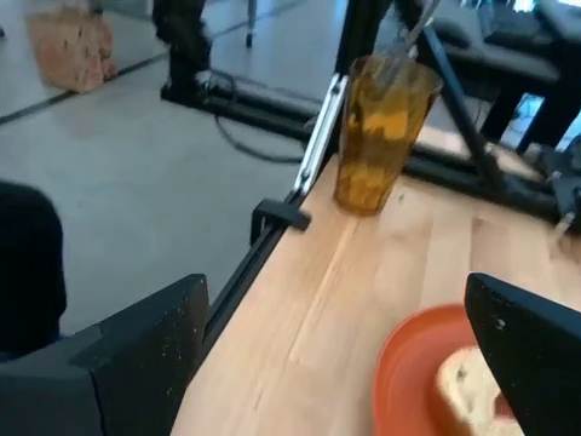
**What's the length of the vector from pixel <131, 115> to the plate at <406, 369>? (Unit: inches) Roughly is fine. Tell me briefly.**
Around 95 inches.

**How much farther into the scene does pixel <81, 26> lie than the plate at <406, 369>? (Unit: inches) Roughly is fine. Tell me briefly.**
It's 79 inches deeper.

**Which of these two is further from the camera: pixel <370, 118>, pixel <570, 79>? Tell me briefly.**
Probably pixel <570, 79>.

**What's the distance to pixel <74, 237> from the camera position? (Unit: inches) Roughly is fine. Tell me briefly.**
I'd estimate 61 inches.

